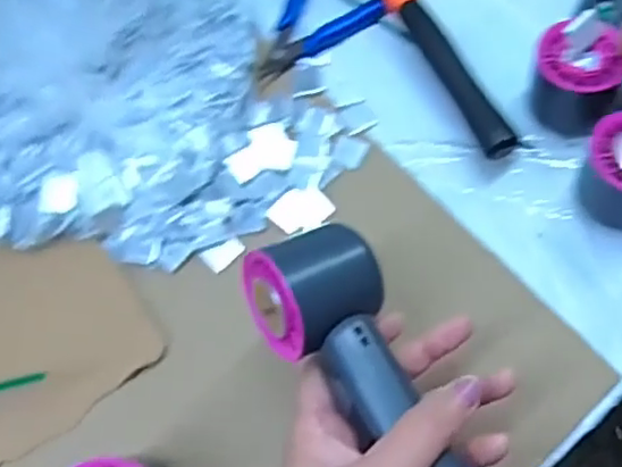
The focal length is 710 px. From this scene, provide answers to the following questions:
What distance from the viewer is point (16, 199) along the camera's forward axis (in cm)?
47.4

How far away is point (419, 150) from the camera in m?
0.469

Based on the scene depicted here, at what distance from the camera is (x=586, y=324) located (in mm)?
406

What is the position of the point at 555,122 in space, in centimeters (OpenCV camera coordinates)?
(16.0, -7.3, 44.6)

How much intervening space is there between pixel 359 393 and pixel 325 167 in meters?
0.182

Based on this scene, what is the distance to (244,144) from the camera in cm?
48.1

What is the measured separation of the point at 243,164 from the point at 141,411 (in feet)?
0.537

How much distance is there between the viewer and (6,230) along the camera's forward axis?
18.78 inches

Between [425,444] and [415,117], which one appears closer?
[425,444]

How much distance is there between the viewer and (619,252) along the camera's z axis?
1.382ft

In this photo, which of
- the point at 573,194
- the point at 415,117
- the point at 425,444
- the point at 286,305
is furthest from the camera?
the point at 415,117

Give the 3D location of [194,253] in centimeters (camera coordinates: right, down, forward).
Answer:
(-7.1, 1.2, 46.3)

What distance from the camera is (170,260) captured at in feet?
1.519

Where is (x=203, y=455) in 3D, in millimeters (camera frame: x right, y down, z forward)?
(-60, 127, 428)

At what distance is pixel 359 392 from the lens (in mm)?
333

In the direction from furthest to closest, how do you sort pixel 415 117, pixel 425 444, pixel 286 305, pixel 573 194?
pixel 415 117
pixel 573 194
pixel 286 305
pixel 425 444

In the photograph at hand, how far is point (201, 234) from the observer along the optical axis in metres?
0.465

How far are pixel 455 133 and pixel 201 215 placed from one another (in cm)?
17.5

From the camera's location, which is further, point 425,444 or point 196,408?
point 196,408

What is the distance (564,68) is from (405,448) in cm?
24.8

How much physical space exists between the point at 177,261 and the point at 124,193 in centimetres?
5.6

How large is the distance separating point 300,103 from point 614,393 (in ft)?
0.897

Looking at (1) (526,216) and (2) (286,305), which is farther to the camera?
(1) (526,216)
